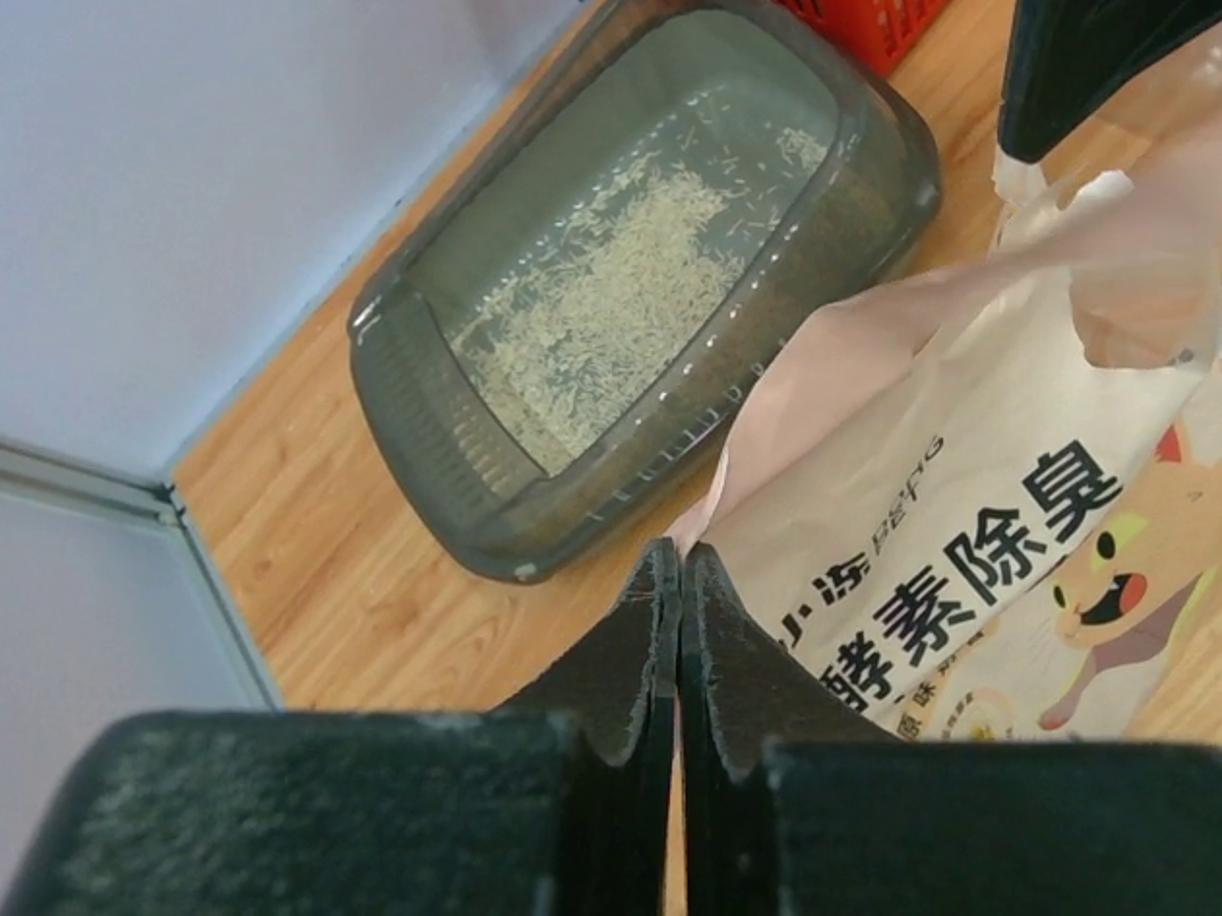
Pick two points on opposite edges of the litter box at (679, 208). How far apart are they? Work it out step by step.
Real span: about 33.5 cm
Edge pixels: (401, 487), (835, 53)
Apparent span = sqrt((835 - 401)^2 + (487 - 53)^2) = 614 px
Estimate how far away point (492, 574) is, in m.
0.457
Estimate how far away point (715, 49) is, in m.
0.544
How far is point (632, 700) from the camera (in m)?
0.083
